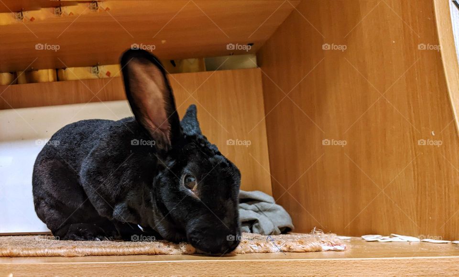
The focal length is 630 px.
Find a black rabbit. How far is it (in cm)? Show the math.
Location: (139, 173)
Endpoints: (38, 157), (238, 187)
Apparent size = √((238 - 38)² + (187 - 157)²) = 202 px
True size ≈ 31.0 cm
Depth = focal length × true size / apparent size = 630 × 31.0 / 202 = 96.7 cm
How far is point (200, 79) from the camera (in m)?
1.230
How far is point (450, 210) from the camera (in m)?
0.842
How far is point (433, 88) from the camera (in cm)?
85.6
